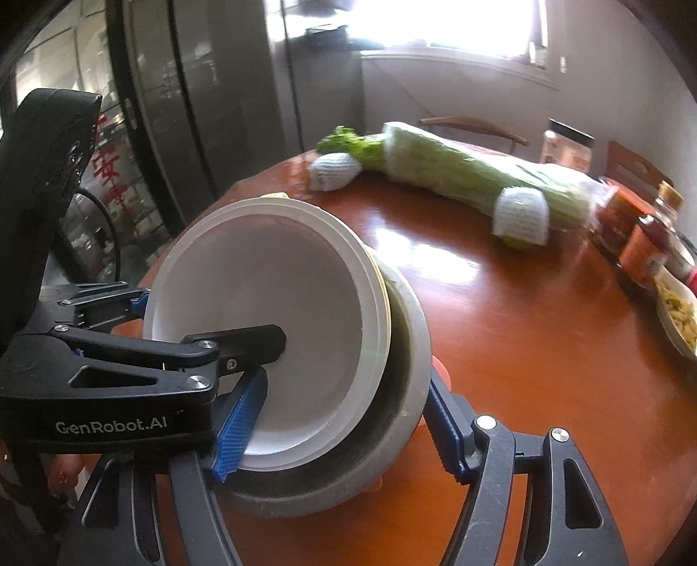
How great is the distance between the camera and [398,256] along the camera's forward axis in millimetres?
255

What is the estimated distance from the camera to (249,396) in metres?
0.093

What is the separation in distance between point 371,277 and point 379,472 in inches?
2.77

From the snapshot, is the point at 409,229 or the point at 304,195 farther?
the point at 304,195

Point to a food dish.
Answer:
(676,314)

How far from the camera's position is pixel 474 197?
296 millimetres

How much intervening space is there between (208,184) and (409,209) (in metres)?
1.092

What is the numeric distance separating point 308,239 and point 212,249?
4.6 cm

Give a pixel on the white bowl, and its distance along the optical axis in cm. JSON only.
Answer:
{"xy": [270, 317], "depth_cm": 12.6}

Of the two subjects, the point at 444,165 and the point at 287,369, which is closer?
the point at 287,369

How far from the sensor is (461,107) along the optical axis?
96.1cm

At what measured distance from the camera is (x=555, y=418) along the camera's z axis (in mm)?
130

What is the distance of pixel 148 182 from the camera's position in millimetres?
1231

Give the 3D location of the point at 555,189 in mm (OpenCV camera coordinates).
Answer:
(237, -111, 229)

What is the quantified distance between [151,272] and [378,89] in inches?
49.71

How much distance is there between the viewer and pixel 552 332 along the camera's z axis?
18.1 centimetres

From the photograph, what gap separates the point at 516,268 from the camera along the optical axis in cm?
23.7

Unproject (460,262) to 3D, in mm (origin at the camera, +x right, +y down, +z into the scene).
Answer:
(109, -21, 246)

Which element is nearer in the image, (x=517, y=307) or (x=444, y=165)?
(x=517, y=307)

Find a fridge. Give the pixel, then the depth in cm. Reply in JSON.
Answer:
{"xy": [208, 99], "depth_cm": 72.6}
